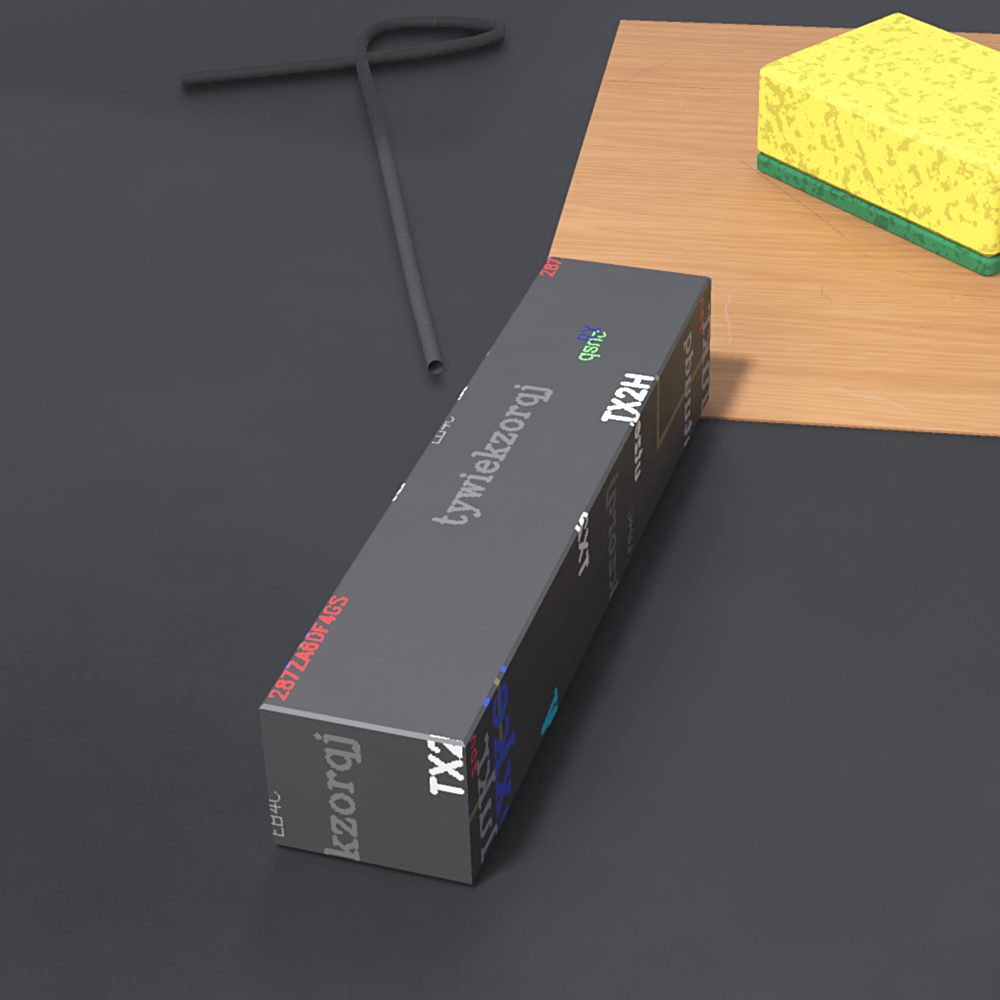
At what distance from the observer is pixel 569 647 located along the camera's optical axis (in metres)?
0.56

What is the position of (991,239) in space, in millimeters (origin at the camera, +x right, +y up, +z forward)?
(142, 75, 713)

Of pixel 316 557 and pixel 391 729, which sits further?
pixel 316 557

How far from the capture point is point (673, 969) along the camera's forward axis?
492 millimetres

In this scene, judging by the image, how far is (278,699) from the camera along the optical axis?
50.4 cm

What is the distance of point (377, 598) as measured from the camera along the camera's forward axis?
532 mm

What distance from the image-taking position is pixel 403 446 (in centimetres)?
65.5

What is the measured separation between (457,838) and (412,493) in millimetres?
94

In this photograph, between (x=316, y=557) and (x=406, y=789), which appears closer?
(x=406, y=789)

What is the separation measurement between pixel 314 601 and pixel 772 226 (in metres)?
0.23

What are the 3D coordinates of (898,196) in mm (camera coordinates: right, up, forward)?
(119, 91, 735)

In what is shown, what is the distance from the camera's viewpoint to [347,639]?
0.52 metres

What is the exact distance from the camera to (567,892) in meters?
0.51

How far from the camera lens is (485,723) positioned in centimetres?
50.3

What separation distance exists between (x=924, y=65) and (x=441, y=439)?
0.839 ft

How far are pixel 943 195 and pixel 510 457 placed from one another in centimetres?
20.7
